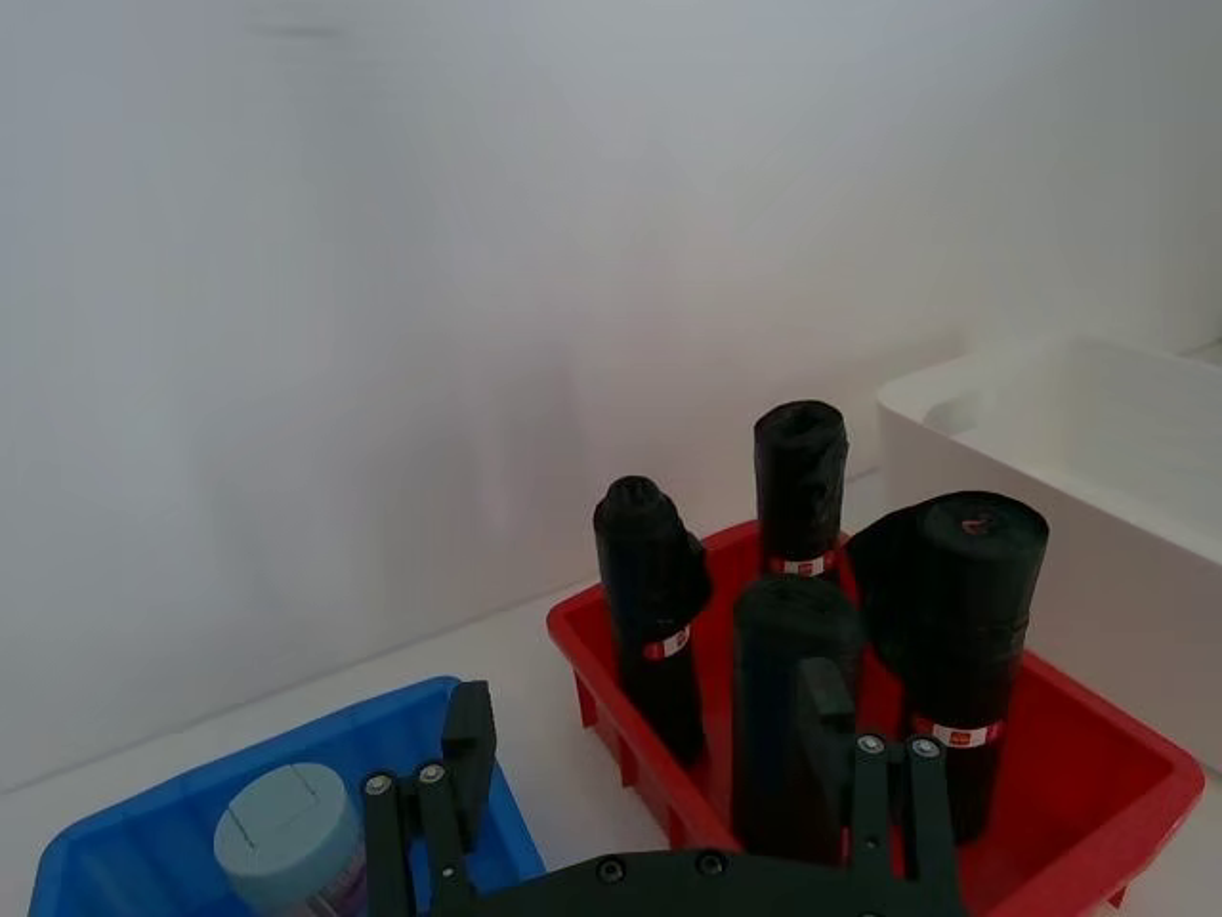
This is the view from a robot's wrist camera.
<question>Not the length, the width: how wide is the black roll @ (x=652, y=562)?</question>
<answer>3.7 centimeters</answer>
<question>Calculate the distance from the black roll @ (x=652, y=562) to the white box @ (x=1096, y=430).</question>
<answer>40.7 centimeters</answer>
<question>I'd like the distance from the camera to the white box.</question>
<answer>54.0 centimeters</answer>
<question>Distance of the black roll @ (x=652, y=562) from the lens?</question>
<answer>31.4 centimeters</answer>
